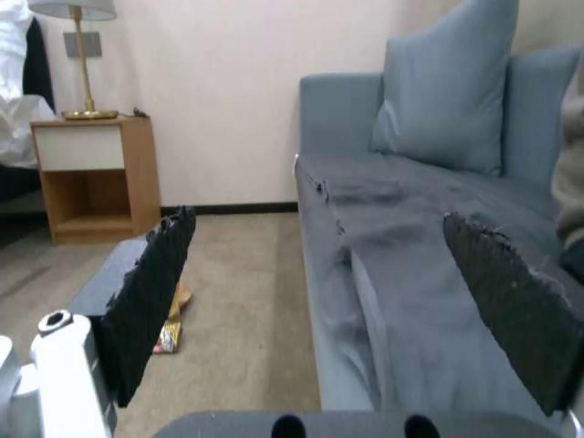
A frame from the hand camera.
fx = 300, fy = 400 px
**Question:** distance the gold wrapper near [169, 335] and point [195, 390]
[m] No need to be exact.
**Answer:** 0.18 m

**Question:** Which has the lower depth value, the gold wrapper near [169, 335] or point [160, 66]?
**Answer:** the gold wrapper near [169, 335]

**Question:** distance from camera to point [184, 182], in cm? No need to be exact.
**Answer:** 174 cm

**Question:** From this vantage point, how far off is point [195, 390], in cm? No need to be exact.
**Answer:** 72 cm

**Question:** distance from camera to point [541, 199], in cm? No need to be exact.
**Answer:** 73 cm

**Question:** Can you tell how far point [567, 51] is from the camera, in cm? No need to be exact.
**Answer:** 79 cm

